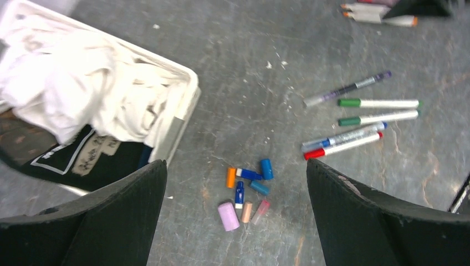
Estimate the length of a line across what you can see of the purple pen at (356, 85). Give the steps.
Physical size ≈ 14.7 cm
Edge pixels: (304, 104), (391, 73)
Size in the image = √((391 - 304)² + (104 - 73)²) = 92 px
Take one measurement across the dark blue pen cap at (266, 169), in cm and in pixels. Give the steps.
Physical size ≈ 3.1 cm
Edge pixels: (264, 159), (268, 179)
Size in the image = √((268 - 264)² + (179 - 159)²) = 20 px
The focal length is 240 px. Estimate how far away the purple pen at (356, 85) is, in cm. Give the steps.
Depth = focal length × physical size / size in the image = 240 × 14.7 / 92 = 38.3 cm
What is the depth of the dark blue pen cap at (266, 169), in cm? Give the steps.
Depth = focal length × physical size / size in the image = 240 × 3.1 / 20 = 37.2 cm
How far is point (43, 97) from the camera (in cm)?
30.4
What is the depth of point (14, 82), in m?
0.287
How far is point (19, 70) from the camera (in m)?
0.293
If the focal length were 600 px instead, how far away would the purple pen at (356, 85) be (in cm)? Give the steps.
Depth = focal length × physical size / size in the image = 600 × 14.7 / 92 = 95.9 cm
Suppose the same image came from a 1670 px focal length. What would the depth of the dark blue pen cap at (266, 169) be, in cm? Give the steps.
Depth = focal length × physical size / size in the image = 1670 × 3.1 / 20 = 258.9 cm
